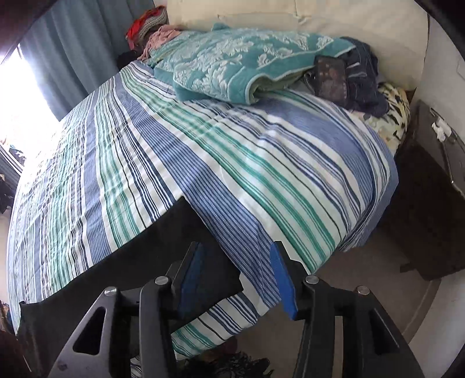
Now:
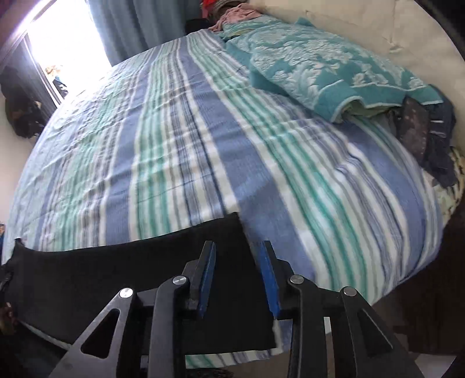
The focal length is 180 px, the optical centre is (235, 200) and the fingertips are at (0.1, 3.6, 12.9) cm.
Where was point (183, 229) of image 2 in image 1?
[148, 227]
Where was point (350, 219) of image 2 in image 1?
[279, 171]
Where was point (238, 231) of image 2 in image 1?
[188, 210]
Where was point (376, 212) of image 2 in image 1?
[302, 157]
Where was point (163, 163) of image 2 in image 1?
[123, 186]
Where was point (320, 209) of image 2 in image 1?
[251, 173]
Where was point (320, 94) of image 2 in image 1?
[229, 85]
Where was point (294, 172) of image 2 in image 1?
[224, 154]
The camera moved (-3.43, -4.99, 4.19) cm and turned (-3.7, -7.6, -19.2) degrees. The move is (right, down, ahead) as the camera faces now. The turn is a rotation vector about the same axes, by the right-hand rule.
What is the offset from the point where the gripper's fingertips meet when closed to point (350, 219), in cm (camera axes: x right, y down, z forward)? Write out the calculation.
Match in image 1: (279, 171)
Lens distortion: too large to triangulate
Depth by eye ≈ 17.9 cm
Right of the camera ≈ 13.5 cm
Down from the camera ≈ 2.3 cm
Offset = (right, down, depth) - fingertips = (13.5, 2.3, 17.9) - (0.1, 3.6, 12.9) = (13.4, -1.3, 5.0) cm
Between the fingers? no
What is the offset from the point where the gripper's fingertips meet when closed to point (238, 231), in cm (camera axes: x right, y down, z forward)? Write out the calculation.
Match in image 1: (188, 210)
Lens distortion: small
Without the rotation = (188, 210) rotated by (3.7, 7.6, 19.2) degrees = (214, 187)
Shift in y = 187 - 231 = -44 px
Pixels from centre = 187 - 200 = -13 px
Depth = (focal length · move down - pixels from centre · move ahead) / shift = (180 · (-4.99) - (-13) · 4.19) / (-44) = (-898.2 - (-54.47)) / (-44) = -843.73 / (-44) = 19.2 cm
Right of the camera = (x - centre x) · depth / focal length = (238 - 235) · 19.2 / 180 = 0.3 cm
Down from the camera = (y - centre y) · depth / focal length = (231 - 200) · 19.2 / 180 = 3.3 cm
Offset = (right, down, depth) - fingertips = (0.3, 3.3, 19.2) - (0.1, 3.6, 12.9) = (0.2, -0.3, 6.3) cm
Between the fingers? no
